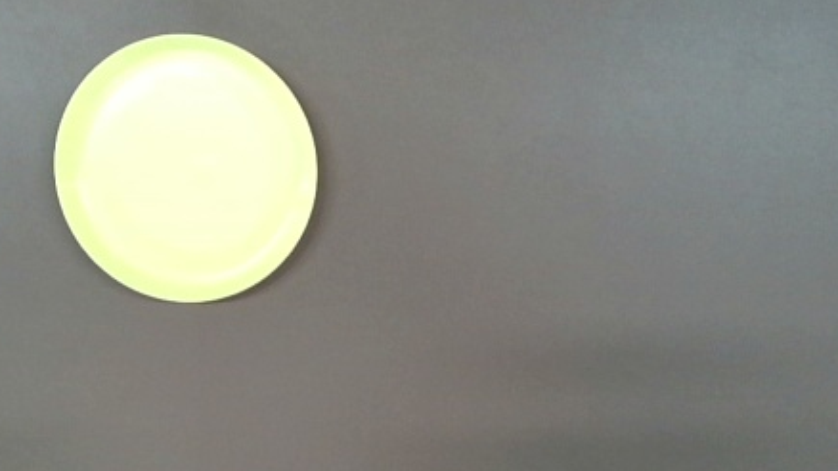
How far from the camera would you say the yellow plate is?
20.9 inches.
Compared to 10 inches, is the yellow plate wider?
No.
